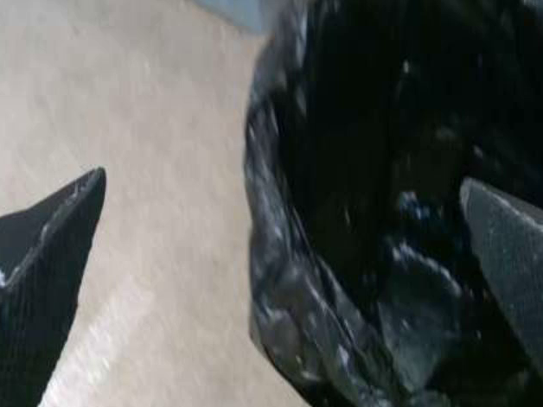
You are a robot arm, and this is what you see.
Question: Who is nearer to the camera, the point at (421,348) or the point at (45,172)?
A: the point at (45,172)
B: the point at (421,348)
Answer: B

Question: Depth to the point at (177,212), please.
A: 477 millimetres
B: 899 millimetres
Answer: A

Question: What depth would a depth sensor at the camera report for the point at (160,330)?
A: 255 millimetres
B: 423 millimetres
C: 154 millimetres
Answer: B

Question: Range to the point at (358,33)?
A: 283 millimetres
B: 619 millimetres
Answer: A

